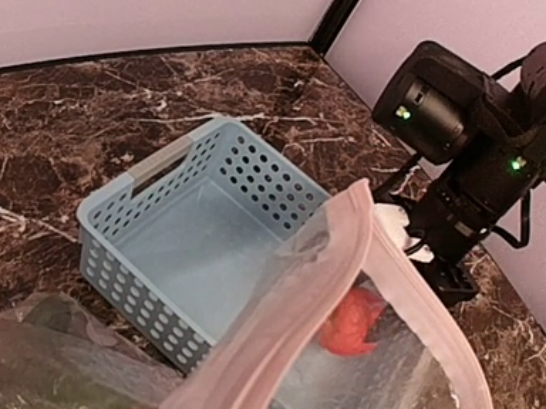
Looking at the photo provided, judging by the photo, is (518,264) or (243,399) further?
(518,264)

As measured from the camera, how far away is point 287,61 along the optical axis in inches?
30.88

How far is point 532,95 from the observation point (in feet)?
0.895

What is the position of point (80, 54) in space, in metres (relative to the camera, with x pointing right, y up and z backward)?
(-0.252, 0.204, -0.595)

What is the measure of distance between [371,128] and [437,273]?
45.4 cm

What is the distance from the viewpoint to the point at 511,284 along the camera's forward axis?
749mm

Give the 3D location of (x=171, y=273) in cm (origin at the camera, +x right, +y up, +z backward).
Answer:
(-9.3, -6.3, -43.7)

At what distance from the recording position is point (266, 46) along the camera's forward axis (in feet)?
2.582

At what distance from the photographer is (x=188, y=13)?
0.660 m

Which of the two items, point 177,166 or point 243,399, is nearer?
point 243,399

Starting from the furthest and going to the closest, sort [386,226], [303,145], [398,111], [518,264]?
[518,264]
[303,145]
[386,226]
[398,111]

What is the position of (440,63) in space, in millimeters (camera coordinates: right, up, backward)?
(109, 90, -294)

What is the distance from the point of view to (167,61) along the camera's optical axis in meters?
0.642

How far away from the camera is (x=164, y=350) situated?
373 mm

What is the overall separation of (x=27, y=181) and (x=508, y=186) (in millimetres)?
415

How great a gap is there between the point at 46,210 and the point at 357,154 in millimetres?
443

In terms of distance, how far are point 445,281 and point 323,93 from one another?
1.580 ft

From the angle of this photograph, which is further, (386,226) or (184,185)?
(184,185)

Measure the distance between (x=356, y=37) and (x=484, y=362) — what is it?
603 millimetres

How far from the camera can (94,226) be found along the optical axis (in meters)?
0.366

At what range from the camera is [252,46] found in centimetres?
77.0

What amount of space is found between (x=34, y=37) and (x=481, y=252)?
687 millimetres

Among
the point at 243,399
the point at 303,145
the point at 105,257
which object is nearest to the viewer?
the point at 243,399
